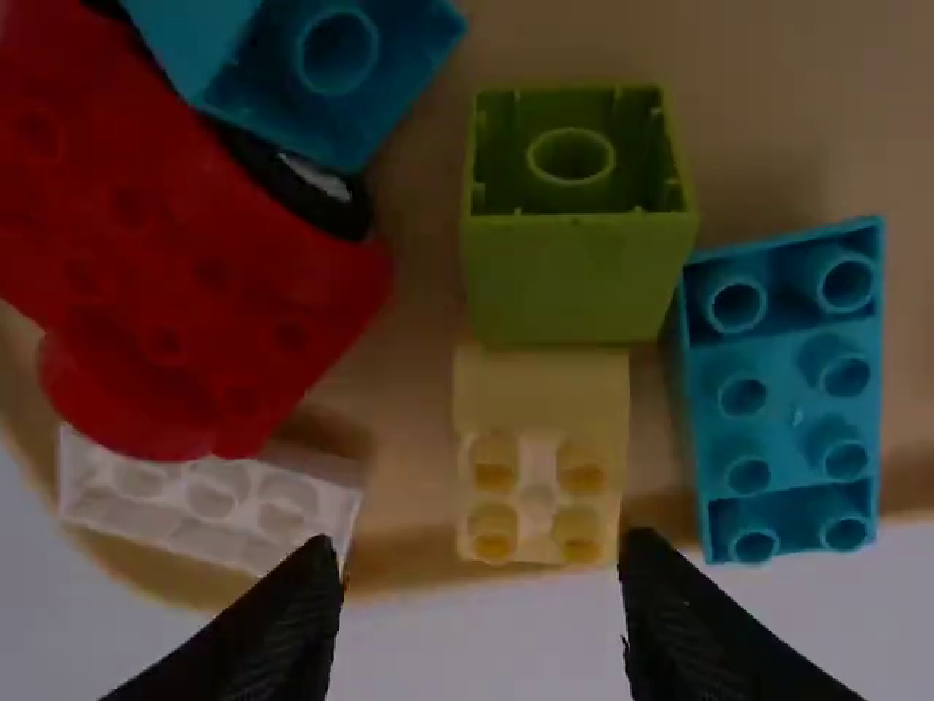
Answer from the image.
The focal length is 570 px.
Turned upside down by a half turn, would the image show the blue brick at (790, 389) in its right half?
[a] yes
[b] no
[b] no

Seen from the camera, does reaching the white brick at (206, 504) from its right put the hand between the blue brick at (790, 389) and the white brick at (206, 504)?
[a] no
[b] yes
[b] yes

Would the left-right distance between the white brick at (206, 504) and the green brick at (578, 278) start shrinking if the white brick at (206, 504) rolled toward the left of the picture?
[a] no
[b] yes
[a] no

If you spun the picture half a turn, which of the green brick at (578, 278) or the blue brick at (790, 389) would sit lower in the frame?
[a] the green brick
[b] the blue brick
[a] the green brick

